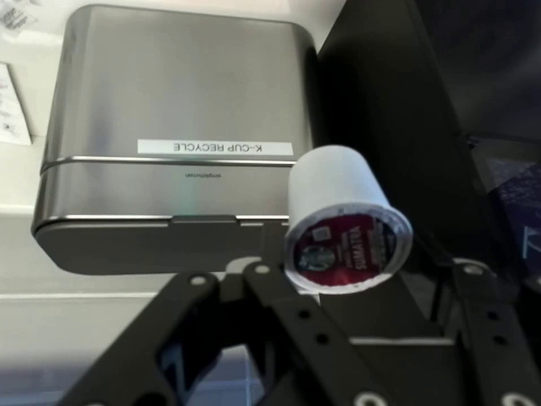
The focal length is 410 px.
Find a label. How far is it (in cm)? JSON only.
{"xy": [214, 148], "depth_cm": 31.8}
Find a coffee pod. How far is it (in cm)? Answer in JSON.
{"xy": [346, 219], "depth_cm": 14.9}
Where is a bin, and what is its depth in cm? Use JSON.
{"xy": [189, 84], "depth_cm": 34.2}
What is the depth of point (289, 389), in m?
0.082
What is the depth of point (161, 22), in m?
0.371
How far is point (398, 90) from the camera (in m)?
0.292
